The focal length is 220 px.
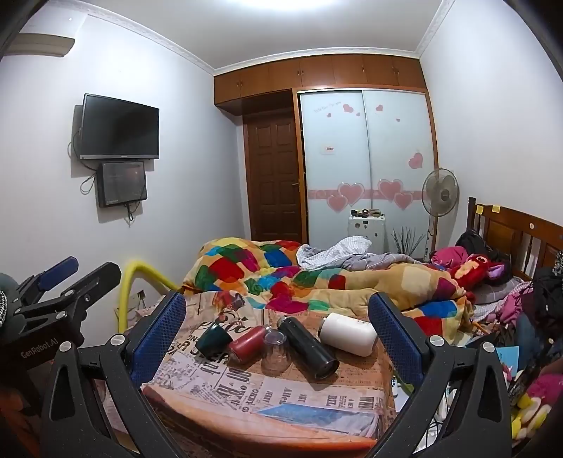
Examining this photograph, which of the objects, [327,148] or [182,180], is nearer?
[182,180]

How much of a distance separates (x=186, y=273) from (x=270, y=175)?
177.8cm

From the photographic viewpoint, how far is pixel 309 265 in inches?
46.35

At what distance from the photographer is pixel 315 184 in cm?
228.9

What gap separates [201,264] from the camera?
1101 millimetres

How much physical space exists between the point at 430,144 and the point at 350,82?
1.086 meters

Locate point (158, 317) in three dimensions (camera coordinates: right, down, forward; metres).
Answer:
(-0.054, 0.039, 0.085)

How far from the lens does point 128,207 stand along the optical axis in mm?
1304

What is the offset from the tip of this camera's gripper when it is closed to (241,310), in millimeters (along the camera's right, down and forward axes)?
(-126, 254, 647)

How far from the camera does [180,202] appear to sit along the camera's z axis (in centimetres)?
189.7

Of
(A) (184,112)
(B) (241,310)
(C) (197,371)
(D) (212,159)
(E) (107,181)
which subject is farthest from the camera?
(D) (212,159)

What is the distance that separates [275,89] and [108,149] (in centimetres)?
186.4

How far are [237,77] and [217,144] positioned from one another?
3.026ft

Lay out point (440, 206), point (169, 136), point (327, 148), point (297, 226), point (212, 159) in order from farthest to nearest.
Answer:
point (297, 226) > point (212, 159) > point (327, 148) > point (169, 136) > point (440, 206)

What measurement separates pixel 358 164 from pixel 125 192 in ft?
6.994

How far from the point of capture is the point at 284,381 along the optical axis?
15.78 inches

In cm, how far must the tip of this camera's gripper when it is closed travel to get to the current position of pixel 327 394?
38.7

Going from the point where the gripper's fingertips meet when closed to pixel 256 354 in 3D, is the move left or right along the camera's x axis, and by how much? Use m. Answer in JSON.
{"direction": "left", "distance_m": 0.045}

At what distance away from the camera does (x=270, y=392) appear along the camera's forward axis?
37.3cm

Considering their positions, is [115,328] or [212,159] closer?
[115,328]

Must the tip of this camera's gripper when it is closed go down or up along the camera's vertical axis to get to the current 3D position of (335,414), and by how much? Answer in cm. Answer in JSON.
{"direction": "down", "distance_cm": 31.1}

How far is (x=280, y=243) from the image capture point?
143.0 centimetres

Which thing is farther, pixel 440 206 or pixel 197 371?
pixel 440 206

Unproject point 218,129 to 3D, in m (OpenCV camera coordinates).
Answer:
(-0.709, -1.319, 2.483)

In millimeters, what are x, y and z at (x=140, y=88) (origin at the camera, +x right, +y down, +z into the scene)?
(-1085, -1163, 1217)

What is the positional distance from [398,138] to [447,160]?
1.913 ft

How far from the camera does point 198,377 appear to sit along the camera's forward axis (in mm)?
417
